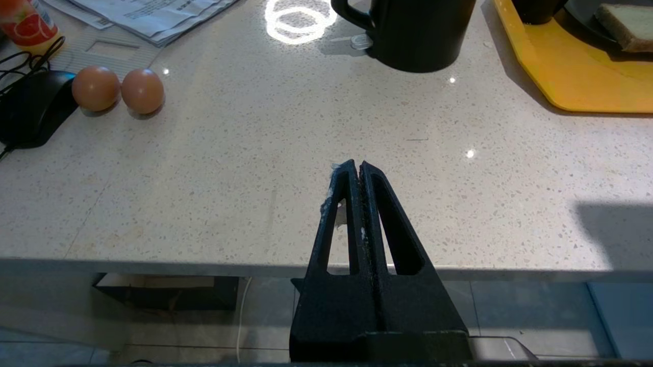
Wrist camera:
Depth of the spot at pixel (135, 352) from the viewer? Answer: 1.055 m.
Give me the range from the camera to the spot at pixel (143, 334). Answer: 1.082 m.
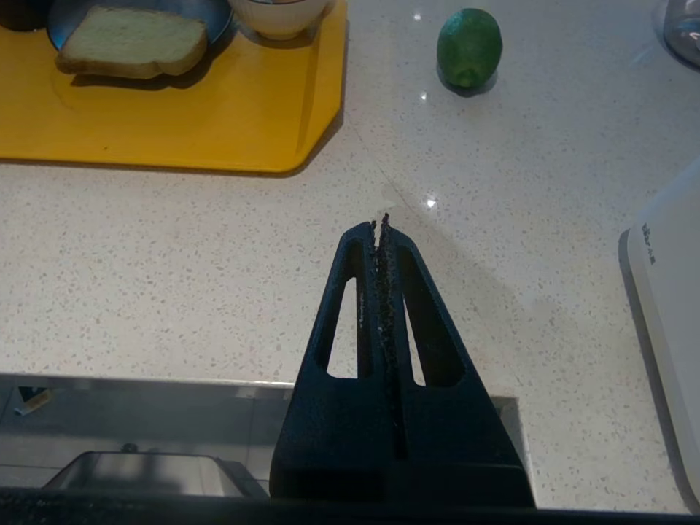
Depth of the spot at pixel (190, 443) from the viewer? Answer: 1.045 m.
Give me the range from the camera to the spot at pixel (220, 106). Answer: 0.455 m.
